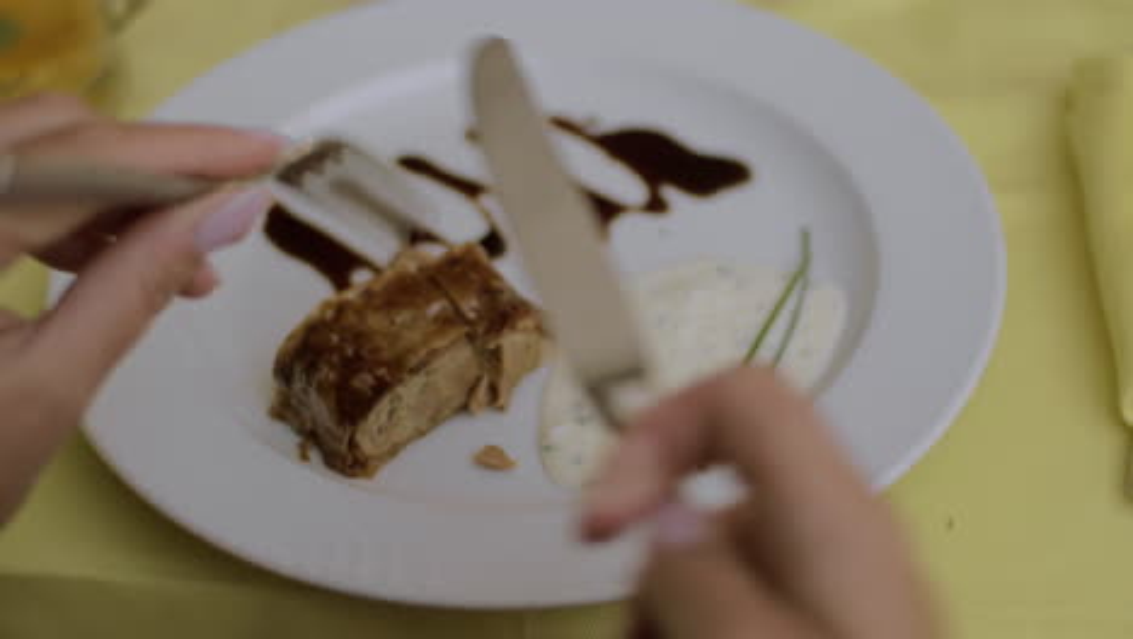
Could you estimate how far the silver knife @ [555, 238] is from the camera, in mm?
428 mm
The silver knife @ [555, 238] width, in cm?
1.9 cm
